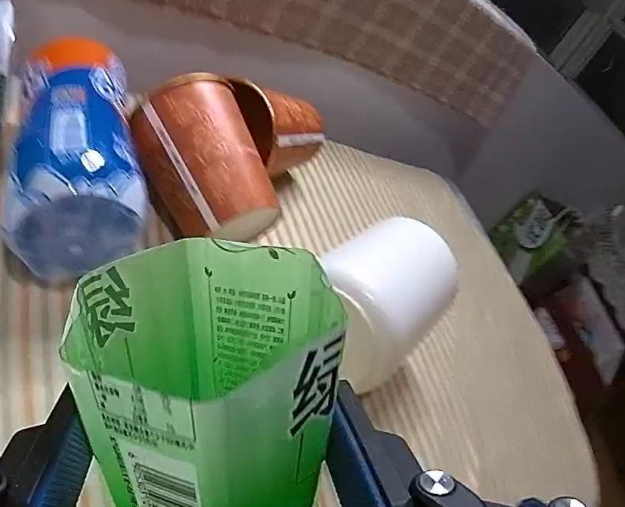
Does pixel 218,426 appear closer to the camera than pixel 14,195 in this picture? Yes or no?
=> Yes
Compare pixel 69,167 with pixel 569,0: which one is closer to the camera? Answer in a sentence.
=> Of pixel 69,167 and pixel 569,0, the one in front from the camera's view is pixel 69,167.
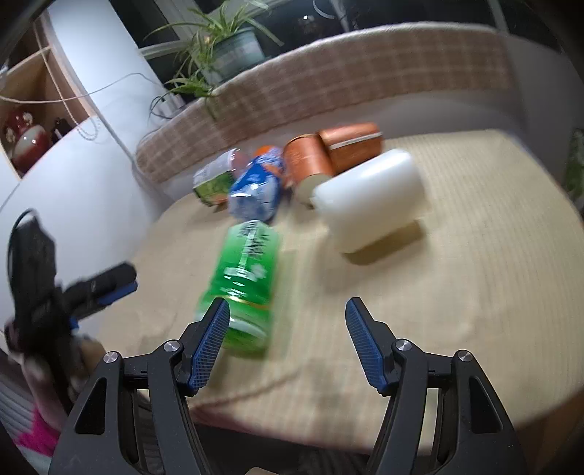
Does pixel 269,190 appear closer to the camera than pixel 420,134 in this picture? Yes or no?
=> Yes
Compare pixel 444,352 with pixel 289,352: which one is closer to the camera? Answer in a sentence.
=> Of pixel 444,352 and pixel 289,352, the one in front from the camera's view is pixel 444,352.
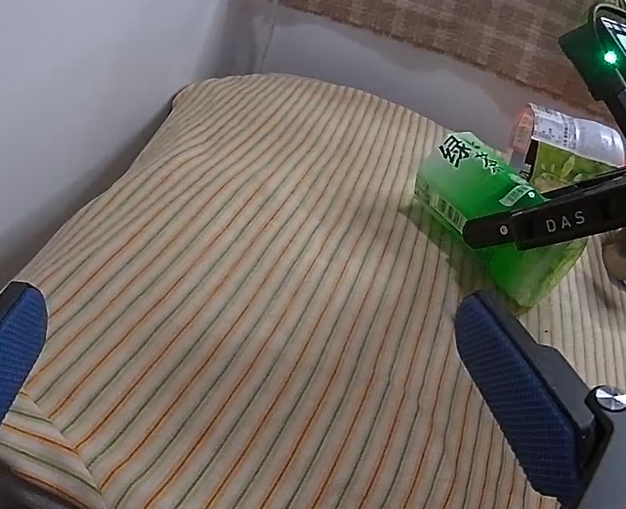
Does pixel 619,324 appear closer to the camera than pixel 94,331 in this picture? Yes or no?
=> No
Compare pixel 103,41 with pixel 259,465: which one is closer to the camera? Answer in a sentence.
=> Of pixel 103,41 and pixel 259,465, the one in front from the camera's view is pixel 259,465.
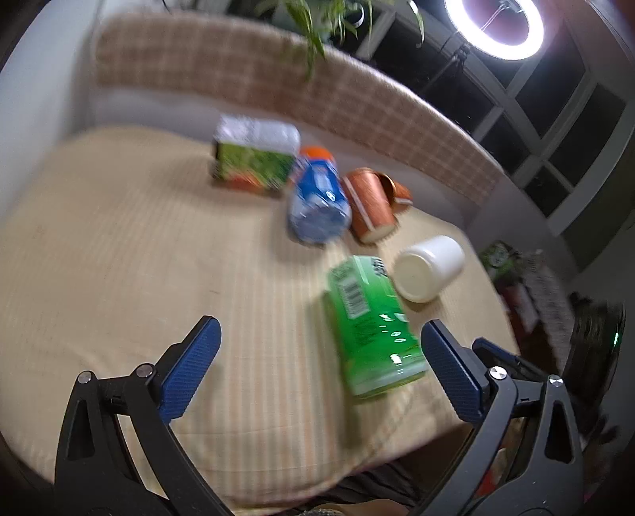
Does pixel 139,335 appear closer to the camera than pixel 384,249 in this picture? Yes or no?
=> Yes
Compare pixel 414,241 with pixel 173,213: which one is closer to the camera? Answer in a sentence.
=> Of pixel 414,241 and pixel 173,213, the one in front from the camera's view is pixel 173,213.
